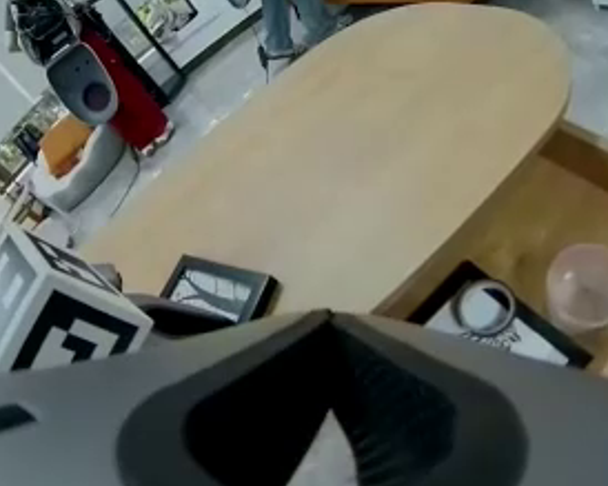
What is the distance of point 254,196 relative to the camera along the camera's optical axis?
41.4cm

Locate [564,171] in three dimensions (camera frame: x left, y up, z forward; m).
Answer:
(-0.298, 0.067, 0.314)

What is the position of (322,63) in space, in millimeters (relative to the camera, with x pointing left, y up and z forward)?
(-28, 305, 518)

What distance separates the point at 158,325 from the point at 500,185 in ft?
0.983

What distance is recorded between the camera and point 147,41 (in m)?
2.390

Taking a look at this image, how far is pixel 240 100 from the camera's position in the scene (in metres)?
1.815

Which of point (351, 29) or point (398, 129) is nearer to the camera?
point (398, 129)

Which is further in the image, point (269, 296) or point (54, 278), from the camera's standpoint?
point (269, 296)

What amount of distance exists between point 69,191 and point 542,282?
106.25 inches

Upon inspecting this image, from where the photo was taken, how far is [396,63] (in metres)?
0.409

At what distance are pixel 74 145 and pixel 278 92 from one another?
2.454 m

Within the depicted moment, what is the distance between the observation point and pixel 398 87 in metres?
0.378

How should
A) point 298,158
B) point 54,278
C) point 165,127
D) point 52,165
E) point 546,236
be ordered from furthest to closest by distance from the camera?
point 52,165
point 165,127
point 298,158
point 546,236
point 54,278

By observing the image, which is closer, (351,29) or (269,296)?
(269,296)

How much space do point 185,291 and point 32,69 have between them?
3315 mm

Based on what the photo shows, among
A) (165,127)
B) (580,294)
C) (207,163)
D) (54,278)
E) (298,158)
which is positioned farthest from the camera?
(165,127)

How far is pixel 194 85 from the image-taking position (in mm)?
2466

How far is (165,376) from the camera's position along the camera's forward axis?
74 mm

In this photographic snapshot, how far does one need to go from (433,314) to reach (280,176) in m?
0.234

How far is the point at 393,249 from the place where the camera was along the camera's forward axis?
274 mm

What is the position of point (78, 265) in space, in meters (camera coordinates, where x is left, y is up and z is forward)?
(0.134, -0.019, 0.189)

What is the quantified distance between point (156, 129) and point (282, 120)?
186.0 cm

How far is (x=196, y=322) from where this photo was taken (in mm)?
290
